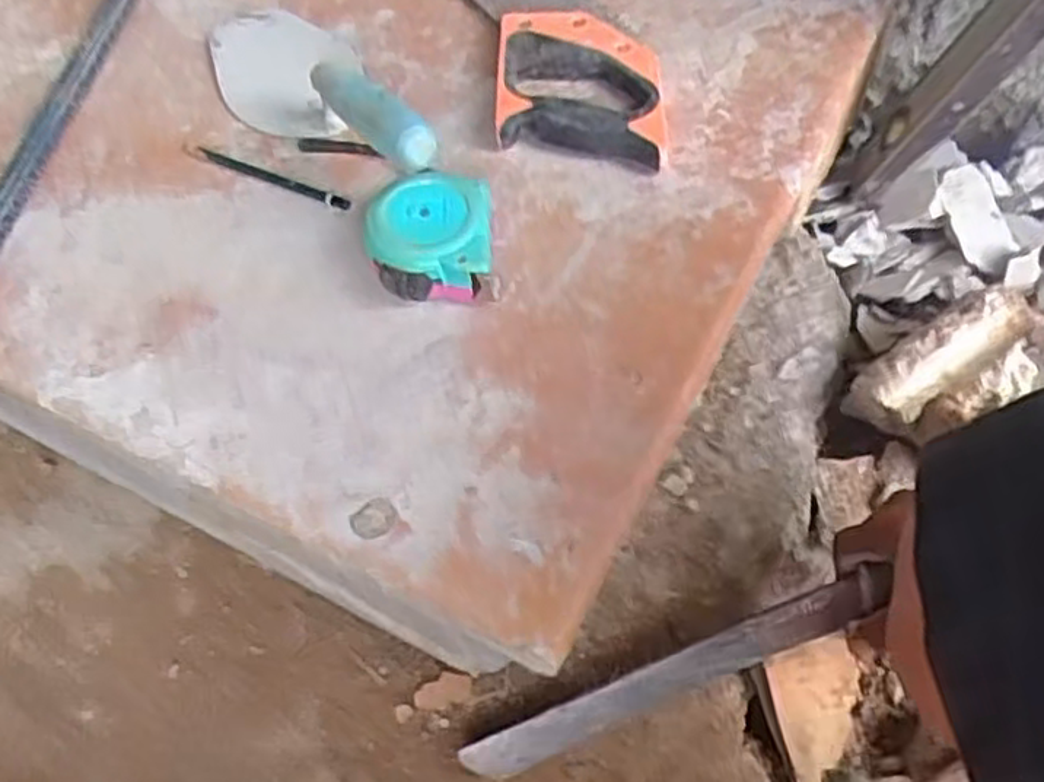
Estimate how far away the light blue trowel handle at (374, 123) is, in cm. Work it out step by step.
Endpoints: (315, 65), (433, 165)
True size ≈ 9.2 cm
Size in the image = √((433 - 315)² + (165 - 65)²) = 155 px
Focal length ≈ 960 px
Depth = focal length × true size / size in the image = 960 × 9.2 / 155 = 57.0 cm
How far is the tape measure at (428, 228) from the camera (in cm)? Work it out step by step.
Endpoints: (428, 170), (428, 301)
True size ≈ 7.9 cm
Size in the image = 301 - 170 = 131 px
Depth = focal length × true size / size in the image = 960 × 7.9 / 131 = 57.9 cm
